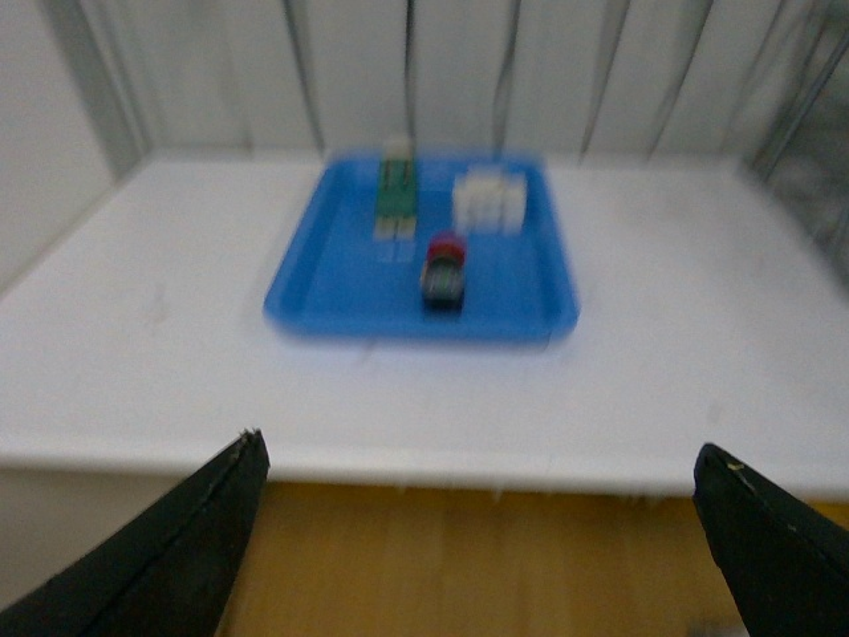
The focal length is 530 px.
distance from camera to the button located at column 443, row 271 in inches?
Roughly 18.5 inches.
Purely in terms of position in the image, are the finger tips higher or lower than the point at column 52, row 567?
Higher.
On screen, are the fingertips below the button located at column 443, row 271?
Yes.
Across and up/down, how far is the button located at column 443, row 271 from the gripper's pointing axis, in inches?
Right: 0.4 inches / down: 4.9 inches.
